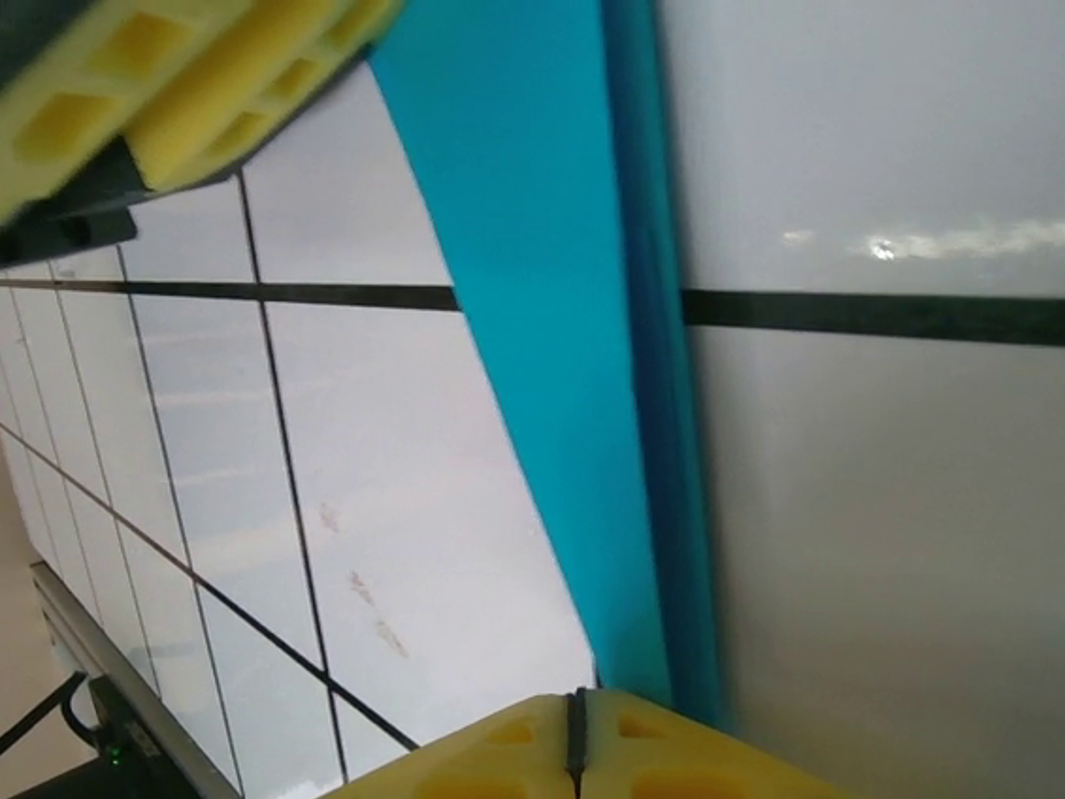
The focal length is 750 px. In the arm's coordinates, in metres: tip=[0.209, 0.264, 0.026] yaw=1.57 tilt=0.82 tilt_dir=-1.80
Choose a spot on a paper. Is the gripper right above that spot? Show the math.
Paper: pixel (541, 281)
Where the gripper would land: (624, 705)
Offset right in the picture ≈ -0.014 m
Offset up in the picture ≈ 0.054 m
Picture right, in the arm's axes = (cos(yaw), sin(yaw)) = (cos(1.57), sin(1.57)) = (0.001, 1.000)
Picture up, in the arm's axes = (-sin(yaw), cos(yaw)) = (-1.000, 0.001)
Move = offset right · picture right + offset up · picture up = -0.014 · (0.001, 1.000) + 0.054 · (-1.000, 0.001) = (-0.054, -0.014) m
Goal = tip + move = (0.209, 0.264) + (-0.054, -0.014) = (0.155, 0.250) m
Length of the move = √((-0.054)² + (-0.014)²) = 0.056 m
Lined up (within 0.02 m)? 0.056 ≥ 0.02, so no
